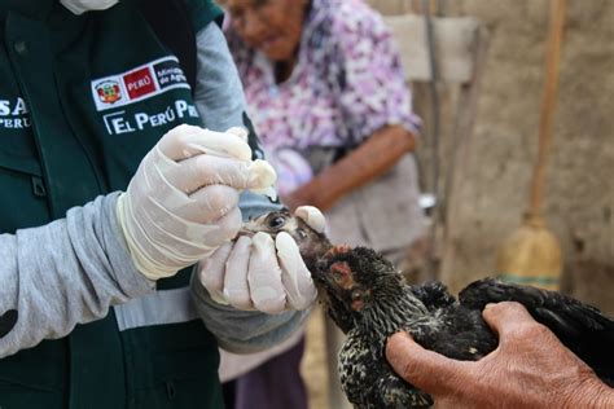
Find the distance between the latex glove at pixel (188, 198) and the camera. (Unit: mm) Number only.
1082

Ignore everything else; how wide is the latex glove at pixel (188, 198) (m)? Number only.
0.099

